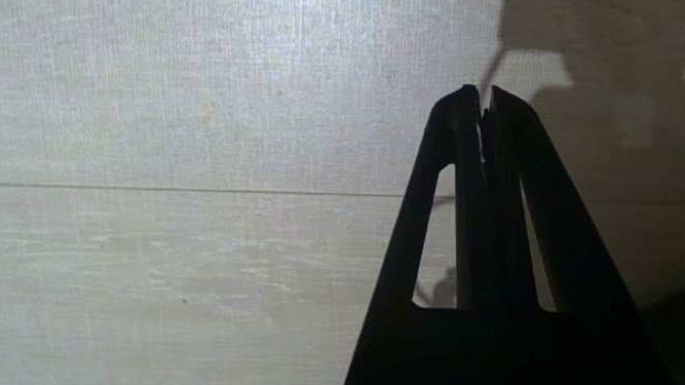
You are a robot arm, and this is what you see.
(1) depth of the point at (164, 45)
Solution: 522 millimetres
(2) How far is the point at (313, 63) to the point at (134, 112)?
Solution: 149 millimetres
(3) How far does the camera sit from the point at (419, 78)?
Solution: 504 millimetres
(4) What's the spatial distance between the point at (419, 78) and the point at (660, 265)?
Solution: 254 millimetres
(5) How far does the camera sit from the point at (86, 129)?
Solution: 555 millimetres
